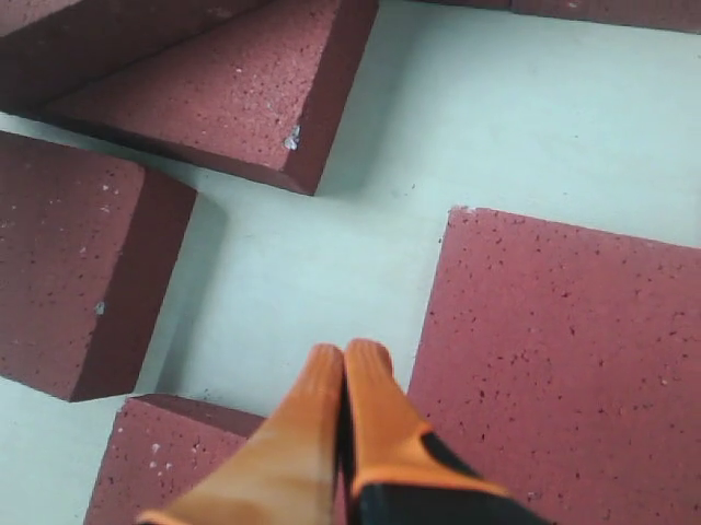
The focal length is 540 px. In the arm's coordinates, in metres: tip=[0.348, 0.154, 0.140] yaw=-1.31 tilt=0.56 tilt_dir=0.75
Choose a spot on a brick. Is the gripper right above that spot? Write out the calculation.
Brick: pixel (93, 223)
Spot straight below the gripper: (416, 352)
Gap right in the picture ≈ -0.164 m
Gap up in the picture ≈ 0.058 m
Picture right, in the arm's axes = (cos(yaw), sin(yaw)) = (cos(-1.31), sin(-1.31)) = (0.258, -0.966)
Picture up, in the arm's axes = (-sin(yaw), cos(yaw)) = (0.966, 0.258)
Move = gap right × picture right + gap up × picture up = -0.164 × (0.258, -0.966) + 0.058 × (0.966, 0.258) = (0.014, 0.173) m
Goal = tip + move = (0.348, 0.154) + (0.014, 0.173) = (0.362, 0.327) m
Distance to move = √(0.014² + 0.173²) = 0.174 m
Lined up (within 0.02 m)? 0.174 ≥ 0.02, so no
